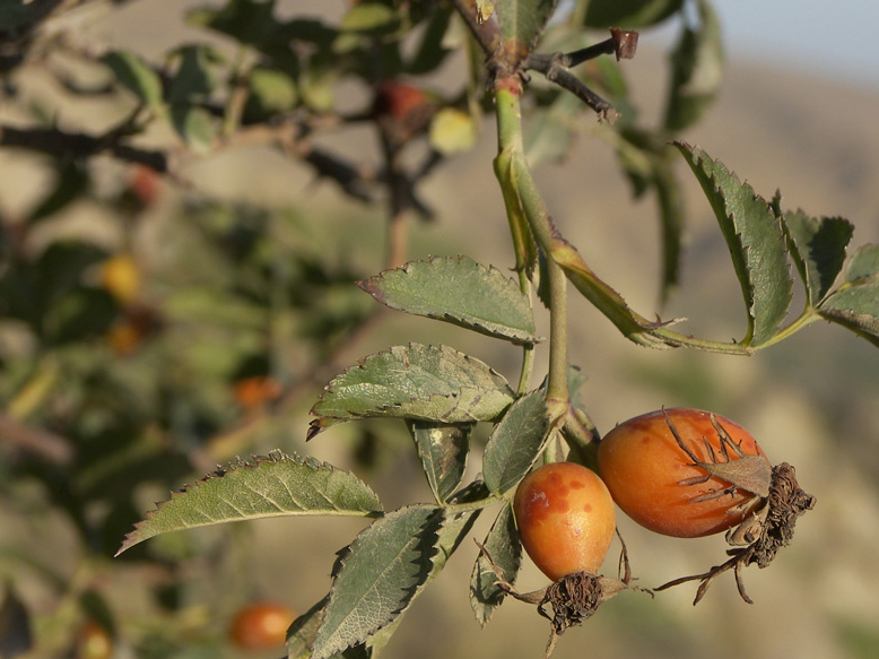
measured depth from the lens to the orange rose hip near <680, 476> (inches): 6.1
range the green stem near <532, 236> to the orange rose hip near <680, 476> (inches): 1.2
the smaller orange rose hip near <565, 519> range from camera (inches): 5.8
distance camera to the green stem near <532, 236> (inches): 6.0
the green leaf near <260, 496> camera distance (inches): 5.9
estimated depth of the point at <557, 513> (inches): 5.8
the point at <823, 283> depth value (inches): 6.4
